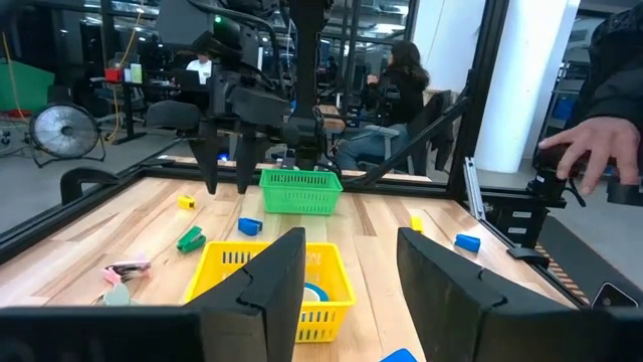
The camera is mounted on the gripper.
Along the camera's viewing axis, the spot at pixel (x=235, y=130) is 0.390 m out.
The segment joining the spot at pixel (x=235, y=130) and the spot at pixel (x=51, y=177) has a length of 3.488 m.
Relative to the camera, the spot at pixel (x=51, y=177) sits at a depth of 2.940 m.
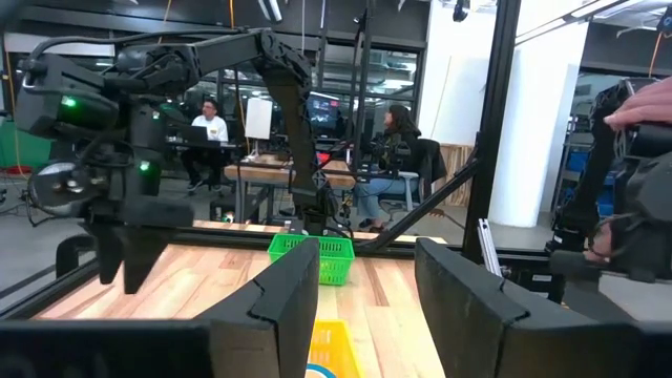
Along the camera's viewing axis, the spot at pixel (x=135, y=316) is 0.461 m out.
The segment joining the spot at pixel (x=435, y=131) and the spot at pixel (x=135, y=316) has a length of 4.685 m.
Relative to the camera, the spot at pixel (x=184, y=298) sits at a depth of 0.519 m.
